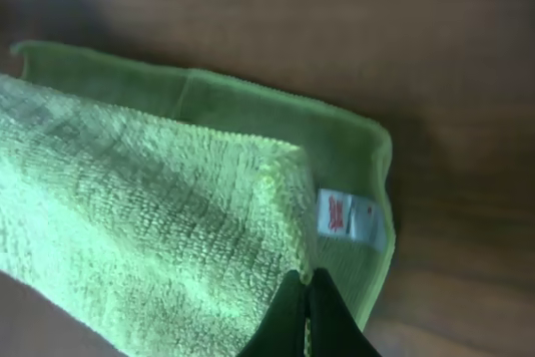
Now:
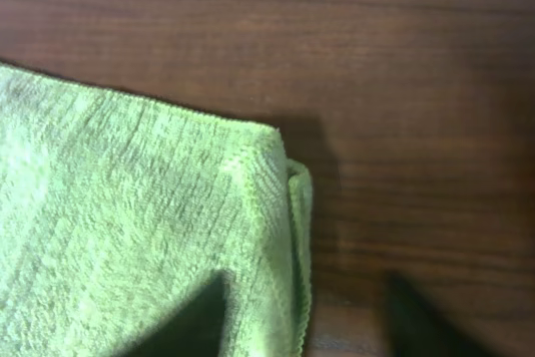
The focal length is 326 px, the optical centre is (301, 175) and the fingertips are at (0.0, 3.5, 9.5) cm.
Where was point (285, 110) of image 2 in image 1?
[385, 93]
